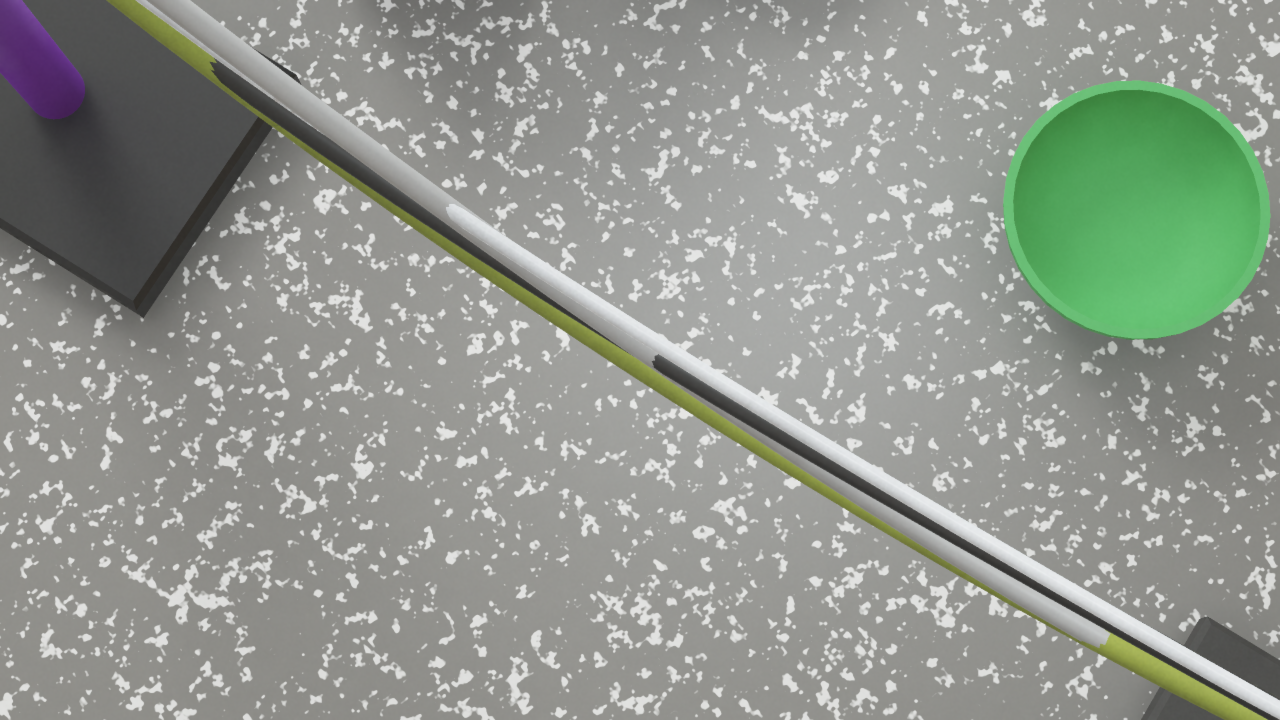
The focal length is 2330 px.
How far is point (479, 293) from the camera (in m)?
0.747
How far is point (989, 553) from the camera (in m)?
0.526
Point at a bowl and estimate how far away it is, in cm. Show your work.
Pixel: (1136, 210)
Opposite edges: (1136, 81), (1136, 339)
Size in pixels = 339 - 81 = 258 px
True size: about 8.2 cm
Depth = focal length * true size / size in pixels = 2330 * 8.2 / 258 = 74.1 cm
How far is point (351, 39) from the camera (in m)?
0.764
